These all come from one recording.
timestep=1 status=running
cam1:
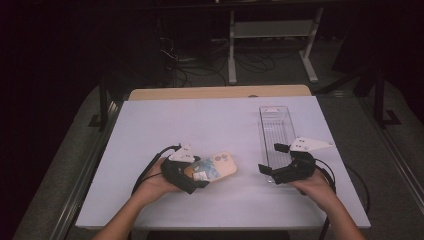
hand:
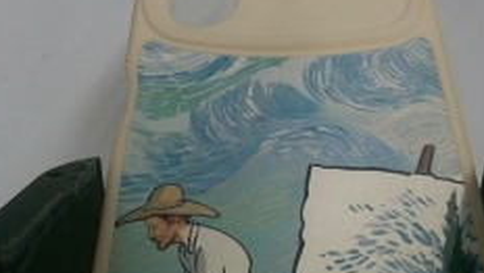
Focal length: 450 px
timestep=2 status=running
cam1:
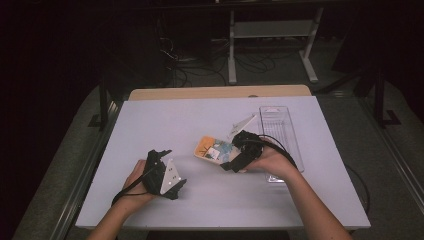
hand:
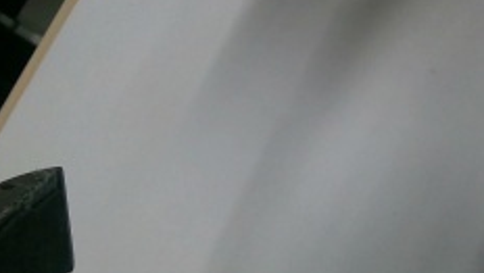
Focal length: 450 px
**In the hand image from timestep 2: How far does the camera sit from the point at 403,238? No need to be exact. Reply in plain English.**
In camera coordinates, the point at 403,238 has a depth of 14 cm.

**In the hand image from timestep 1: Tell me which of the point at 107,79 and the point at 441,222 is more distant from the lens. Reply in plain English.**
Of the point at 107,79 and the point at 441,222, the more remote from the camera is the point at 107,79.

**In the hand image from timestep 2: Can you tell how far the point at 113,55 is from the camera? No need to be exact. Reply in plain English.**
The point at 113,55 is at a depth of 31 cm.

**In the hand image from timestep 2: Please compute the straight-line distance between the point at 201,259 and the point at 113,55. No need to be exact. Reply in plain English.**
As the crow flies, the point at 201,259 to the point at 113,55 is 18 cm.

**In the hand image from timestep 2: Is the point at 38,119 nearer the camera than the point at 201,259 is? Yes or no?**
no

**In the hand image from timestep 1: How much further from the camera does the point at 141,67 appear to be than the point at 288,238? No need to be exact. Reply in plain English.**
Measured from the camera, the point at 141,67 sits behind the point at 288,238 by 2 cm.

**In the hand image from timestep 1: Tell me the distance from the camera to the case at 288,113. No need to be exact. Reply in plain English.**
The distance between the lens and the case at 288,113 is 9 cm.

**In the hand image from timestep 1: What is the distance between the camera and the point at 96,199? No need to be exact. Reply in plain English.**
The range from the camera to the point at 96,199 is 9 cm.

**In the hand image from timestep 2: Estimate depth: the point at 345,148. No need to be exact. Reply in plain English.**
The estimated depth of the point at 345,148 from the camera is 17 cm.

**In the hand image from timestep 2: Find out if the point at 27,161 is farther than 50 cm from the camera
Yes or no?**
no

